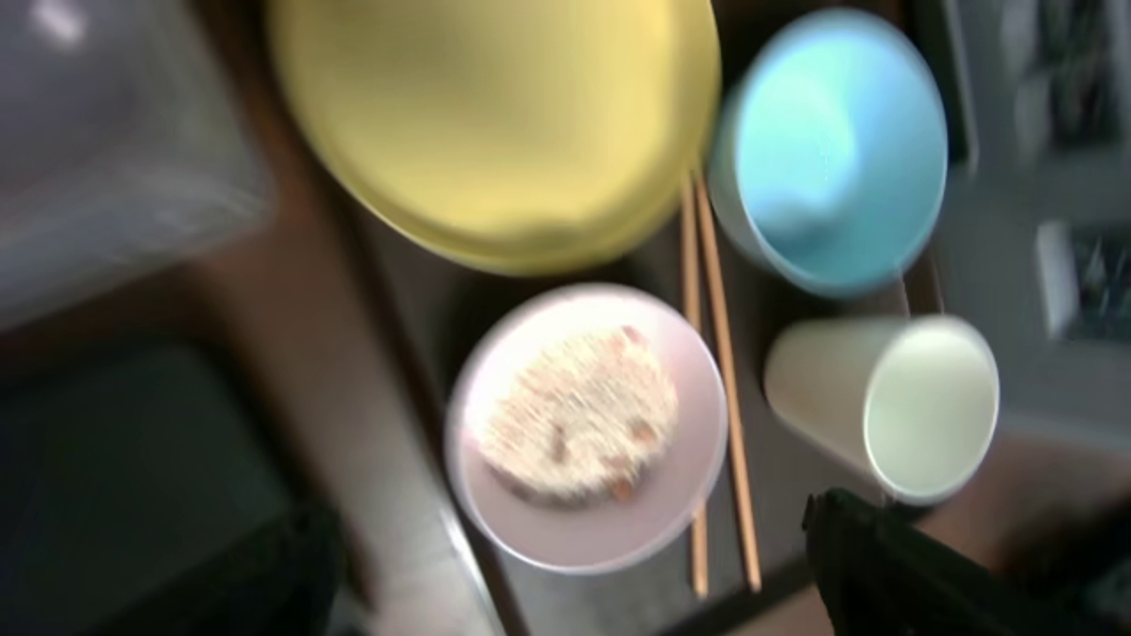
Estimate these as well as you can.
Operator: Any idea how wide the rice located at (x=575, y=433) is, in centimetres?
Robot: 8.0 cm
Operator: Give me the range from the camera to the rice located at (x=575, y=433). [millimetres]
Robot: 281 mm
